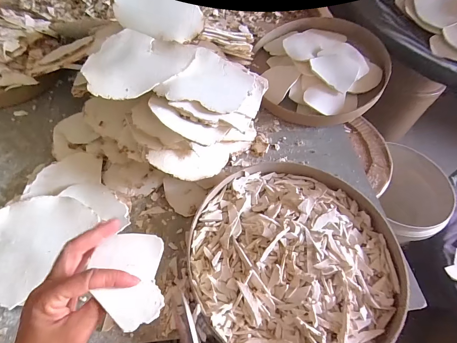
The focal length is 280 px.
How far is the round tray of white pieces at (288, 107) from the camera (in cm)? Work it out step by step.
Edges: (250, 69), (391, 69)
True span: about 32.6 cm
Span in the image = 391 - 250 = 141 px
Depth = focal length * true span / span in the image = 280 * 32.6 / 141 = 64.7 cm
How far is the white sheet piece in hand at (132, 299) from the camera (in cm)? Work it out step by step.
Edges: (127, 233), (127, 333)
True span: about 10.0 cm
Span in the image = 333 - 233 = 100 px
Depth = focal length * true span / span in the image = 280 * 10.0 / 100 = 28.0 cm
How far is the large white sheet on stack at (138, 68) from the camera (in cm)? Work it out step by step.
Edges: (92, 95), (178, 43)
True span: about 16.5 cm
Span in the image = sqrt((178 - 92)^2 + (95 - 43)^2) = 100 px
Depth = focal length * true span / span in the image = 280 * 16.5 / 100 = 46.2 cm
